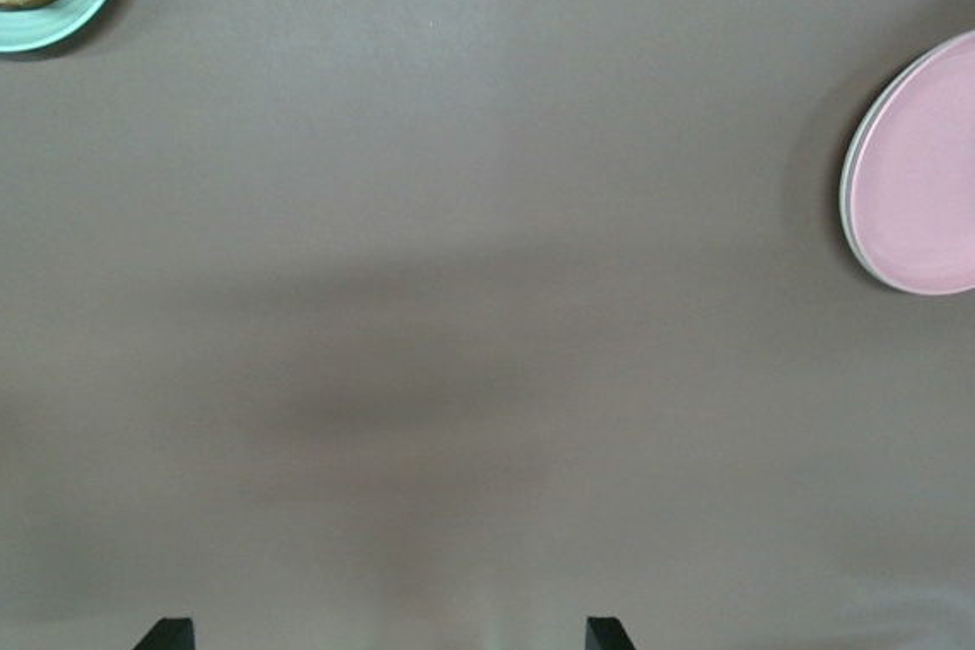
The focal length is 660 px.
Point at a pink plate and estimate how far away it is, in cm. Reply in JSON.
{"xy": [922, 171], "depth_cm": 52.4}
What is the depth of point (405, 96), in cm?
48.4
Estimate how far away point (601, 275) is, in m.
0.544
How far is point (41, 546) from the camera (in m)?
0.604
